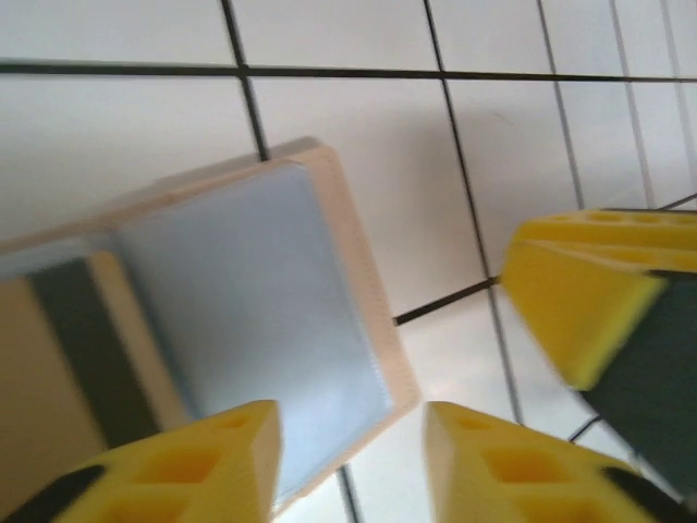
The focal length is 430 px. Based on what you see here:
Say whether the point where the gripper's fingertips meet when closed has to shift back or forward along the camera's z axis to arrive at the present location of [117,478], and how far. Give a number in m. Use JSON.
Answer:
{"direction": "back", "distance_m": 0.032}

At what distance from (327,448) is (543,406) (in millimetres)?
131

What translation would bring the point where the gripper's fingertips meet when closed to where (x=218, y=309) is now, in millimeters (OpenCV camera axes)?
(-38, -21, 31)

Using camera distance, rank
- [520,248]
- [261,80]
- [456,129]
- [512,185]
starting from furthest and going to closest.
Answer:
[512,185], [456,129], [261,80], [520,248]

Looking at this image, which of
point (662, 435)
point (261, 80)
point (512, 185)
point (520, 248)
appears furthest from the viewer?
point (512, 185)

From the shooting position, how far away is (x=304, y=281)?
142 mm

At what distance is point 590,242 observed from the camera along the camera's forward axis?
0.426ft

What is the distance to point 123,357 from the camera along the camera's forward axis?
0.349ft

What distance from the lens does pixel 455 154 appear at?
0.200m

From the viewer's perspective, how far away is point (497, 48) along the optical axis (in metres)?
0.225

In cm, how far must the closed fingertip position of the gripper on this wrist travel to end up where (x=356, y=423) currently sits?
6.9

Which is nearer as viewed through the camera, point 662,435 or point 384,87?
point 662,435

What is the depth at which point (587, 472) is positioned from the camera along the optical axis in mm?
63

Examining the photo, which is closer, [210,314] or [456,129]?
[210,314]

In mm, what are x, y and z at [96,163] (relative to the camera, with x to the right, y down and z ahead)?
(-69, -28, 118)

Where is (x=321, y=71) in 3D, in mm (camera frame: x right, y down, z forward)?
(-9, -73, 162)

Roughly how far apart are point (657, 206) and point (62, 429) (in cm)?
38.2

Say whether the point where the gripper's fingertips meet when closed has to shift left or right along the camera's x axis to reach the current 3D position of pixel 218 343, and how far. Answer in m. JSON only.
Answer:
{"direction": "left", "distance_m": 0.038}

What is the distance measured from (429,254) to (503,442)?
11.9 centimetres

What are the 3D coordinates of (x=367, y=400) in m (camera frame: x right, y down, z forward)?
(0.008, 0.051, 0.161)

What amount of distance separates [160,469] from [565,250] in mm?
105

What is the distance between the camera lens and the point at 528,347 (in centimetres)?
21.9

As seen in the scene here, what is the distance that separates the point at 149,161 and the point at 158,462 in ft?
0.289

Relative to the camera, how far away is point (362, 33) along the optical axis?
17.5 centimetres

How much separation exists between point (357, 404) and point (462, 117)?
0.460 ft

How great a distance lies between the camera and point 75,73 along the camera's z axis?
11.7 centimetres

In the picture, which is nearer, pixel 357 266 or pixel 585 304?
pixel 585 304
